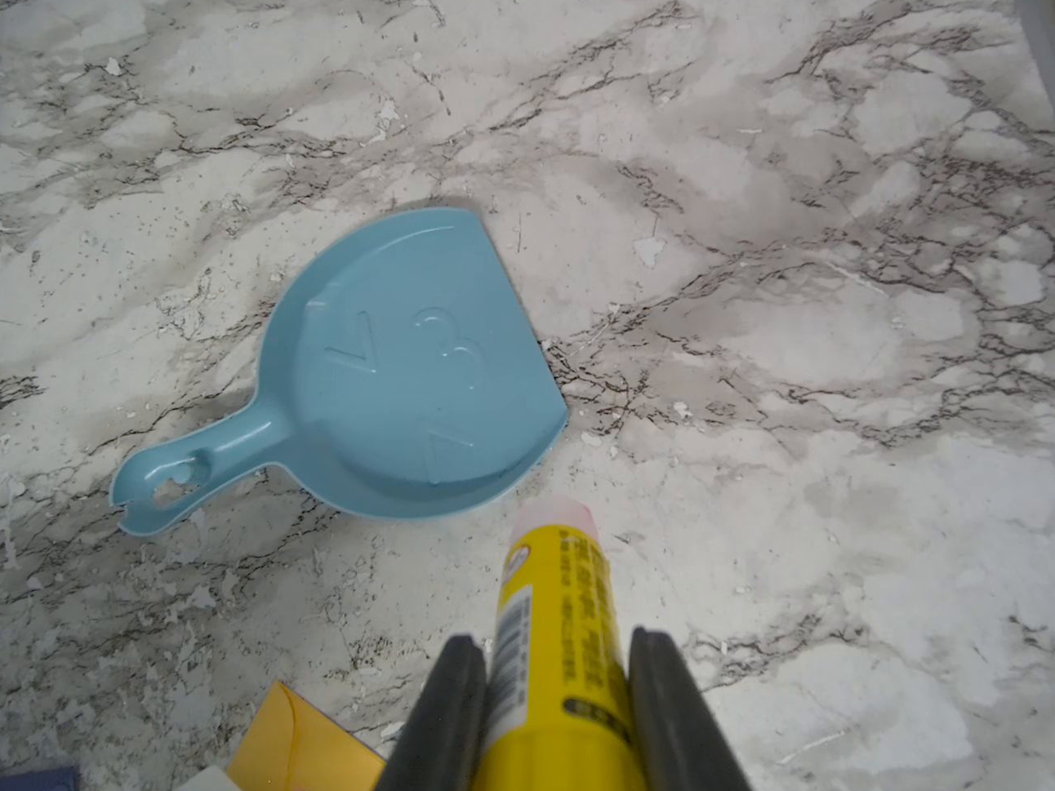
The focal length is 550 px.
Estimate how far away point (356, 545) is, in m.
0.272
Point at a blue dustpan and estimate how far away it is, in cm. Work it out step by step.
Position in the image: (406, 408)
Opposite edges: (116, 504), (525, 318)
Span in the image = sqrt((525 - 116)**2 + (504 - 318)**2) = 449 px
Real span ~ 20.6 cm
Depth = focal length * real span / span in the image = 550 * 20.6 / 449 = 25.2 cm
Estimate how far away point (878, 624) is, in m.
0.245
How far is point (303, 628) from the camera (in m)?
0.267
